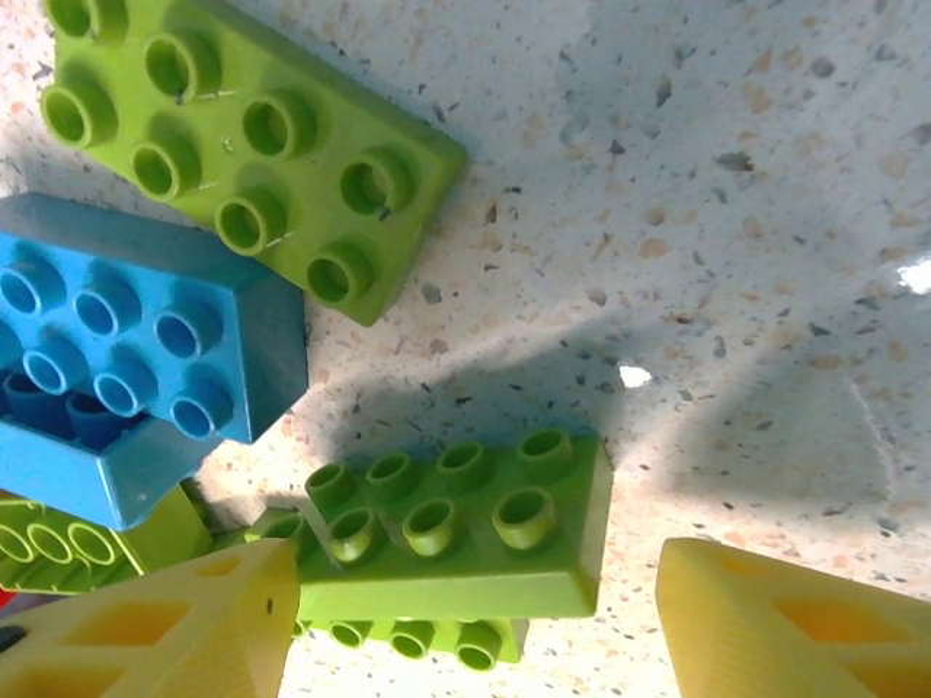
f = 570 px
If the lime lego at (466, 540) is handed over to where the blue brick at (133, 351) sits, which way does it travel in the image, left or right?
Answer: left
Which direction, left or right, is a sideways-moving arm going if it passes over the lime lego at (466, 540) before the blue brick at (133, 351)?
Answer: left
